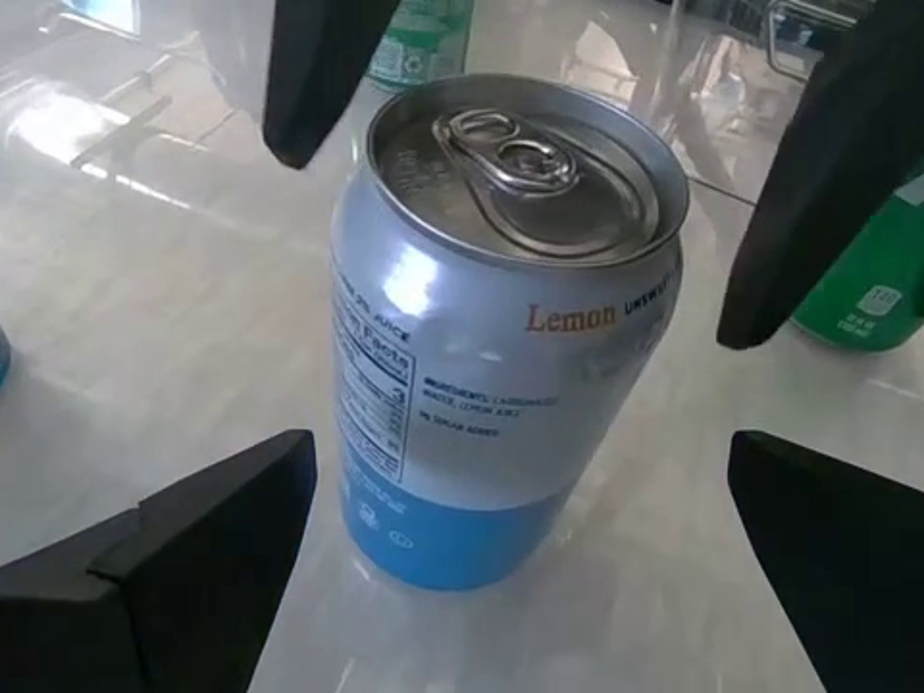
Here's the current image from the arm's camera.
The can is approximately 5.6 cm in width.
